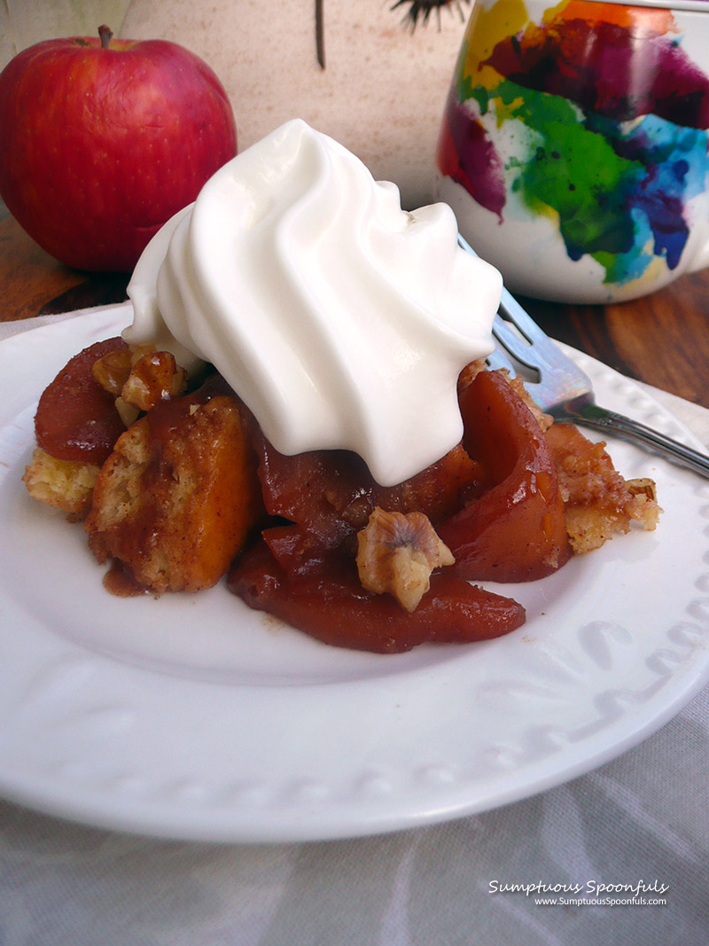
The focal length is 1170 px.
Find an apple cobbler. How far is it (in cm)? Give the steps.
Pixel: (322, 504)
Endpoints: (28, 466), (652, 527)
Size in the image = √((652 − 28)² + (527 − 466)²) = 627 px
Actual size ≈ 11.6 cm
Depth = focal length × actual size / size in the image = 1170 × 11.6 / 627 = 21.6 cm
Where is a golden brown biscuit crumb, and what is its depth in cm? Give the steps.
Pixel: (61, 482)
Endpoints: (27, 465), (90, 497)
Size in the image = √((90 − 27)² + (497 − 465)²) = 71 px
Actual size ≈ 1.4 cm
Depth = focal length × actual size / size in the image = 1170 × 1.4 / 71 = 23.1 cm
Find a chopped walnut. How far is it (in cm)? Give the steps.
Pixel: (400, 555)
Endpoints: (377, 506), (415, 609)
Size in the image = √((415 − 377)² + (609 − 506)²) = 110 px
Actual size ≈ 1.9 cm
Depth = focal length × actual size / size in the image = 1170 × 1.9 / 110 = 20.2 cm
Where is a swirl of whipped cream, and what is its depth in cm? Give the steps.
Pixel: (323, 304)
Endpoints: (183, 210), (462, 423)
Size in the image = √((462 − 183)² + (423 − 210)²) = 351 px
Actual size ≈ 6.3 cm
Depth = focal length × actual size / size in the image = 1170 × 6.3 / 351 = 21.0 cm
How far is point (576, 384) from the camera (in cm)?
27.0
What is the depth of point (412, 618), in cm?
20.2
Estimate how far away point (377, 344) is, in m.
0.210
